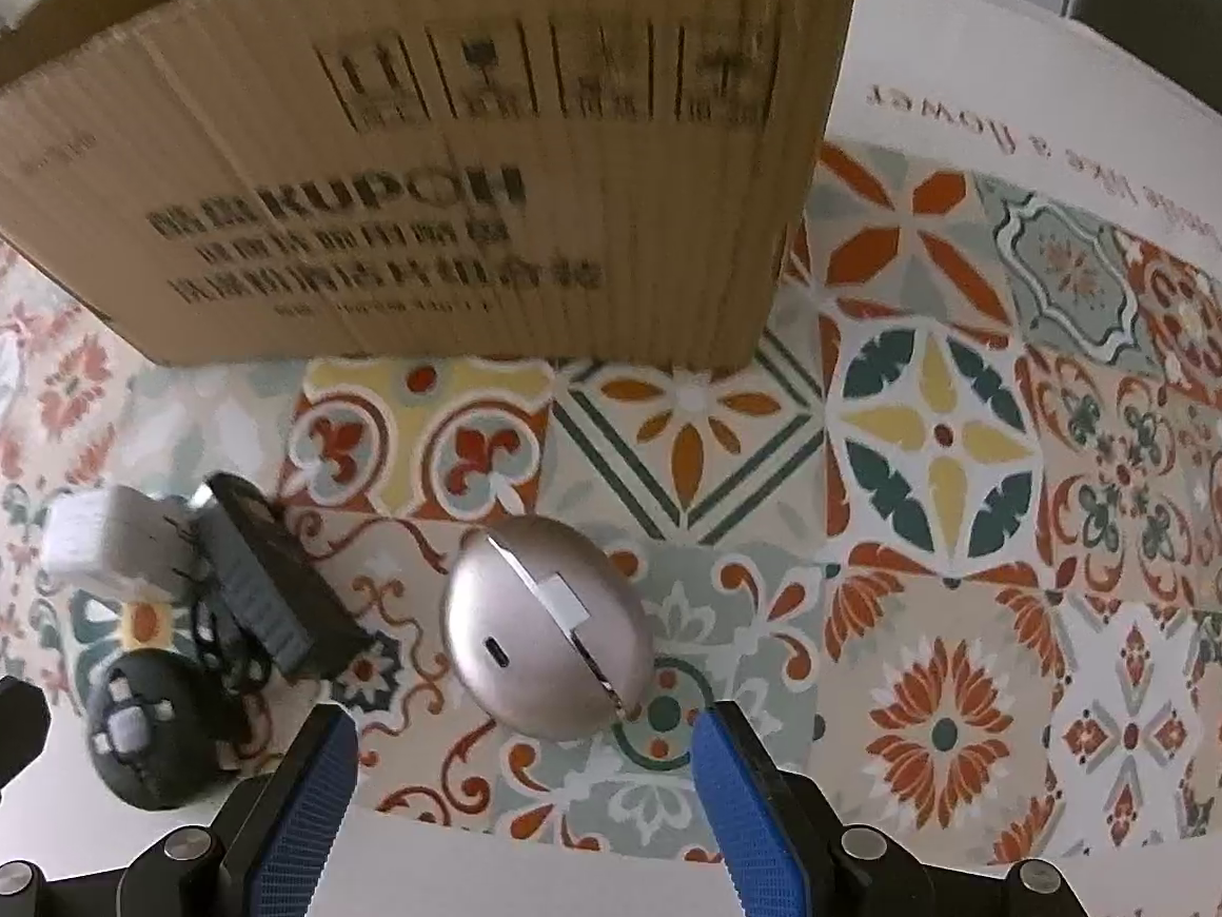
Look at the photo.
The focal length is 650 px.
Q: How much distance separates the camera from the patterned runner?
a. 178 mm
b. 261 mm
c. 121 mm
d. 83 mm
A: a
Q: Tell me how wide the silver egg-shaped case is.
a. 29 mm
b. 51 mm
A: b
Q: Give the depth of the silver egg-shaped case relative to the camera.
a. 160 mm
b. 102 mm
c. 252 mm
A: a
